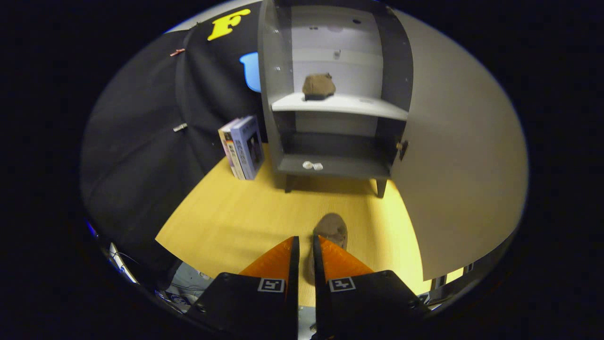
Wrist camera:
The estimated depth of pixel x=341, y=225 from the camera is 14.9 in.
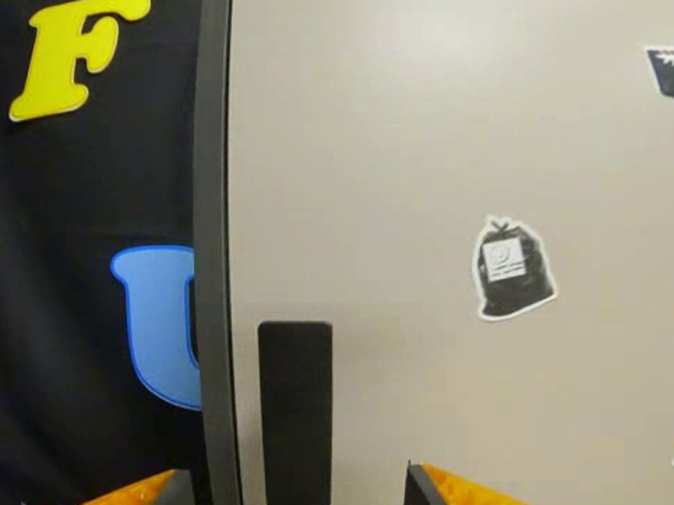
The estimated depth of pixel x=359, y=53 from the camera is 8.0 in.
